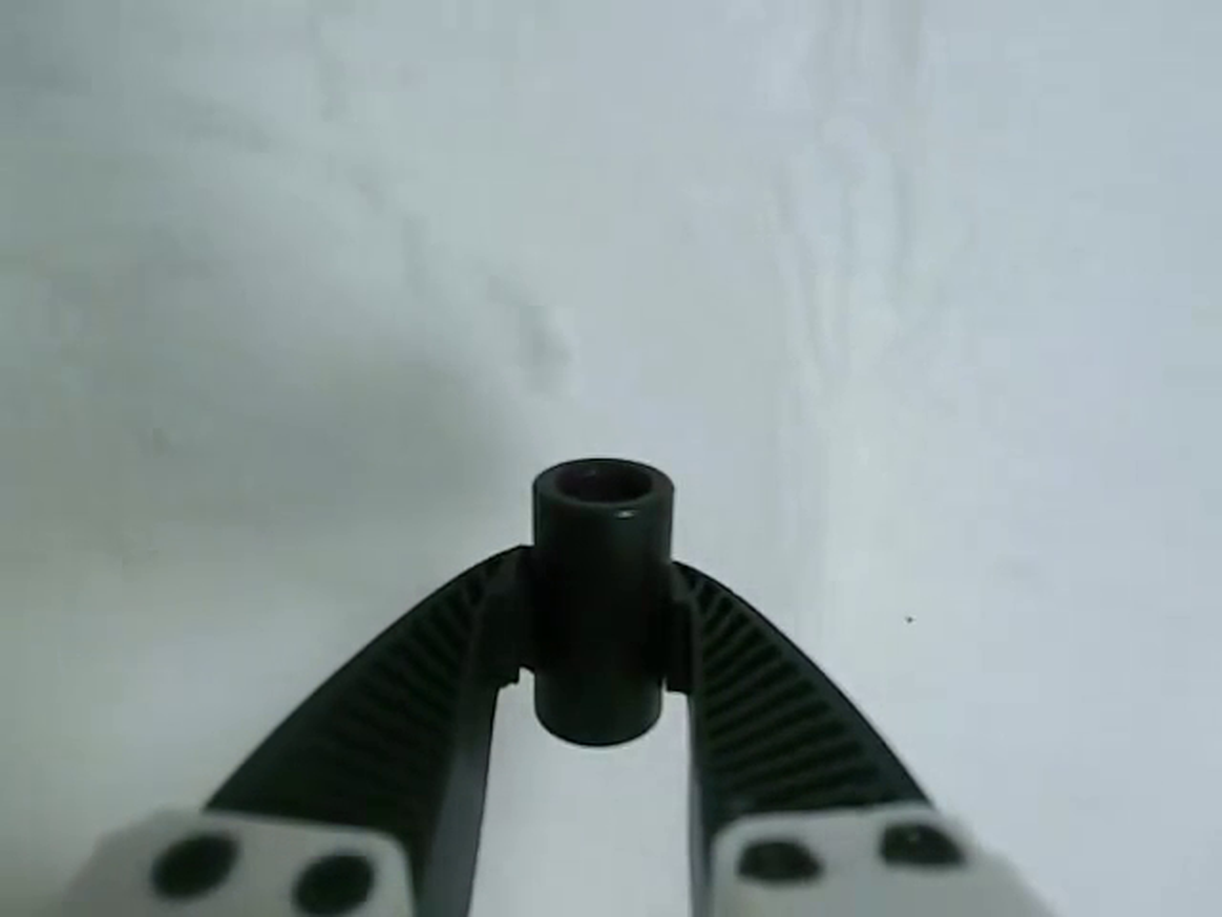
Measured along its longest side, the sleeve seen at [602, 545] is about 4.2 cm.
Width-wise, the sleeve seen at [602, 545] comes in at 2.0 cm.
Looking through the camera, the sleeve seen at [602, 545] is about 11.4 cm away.
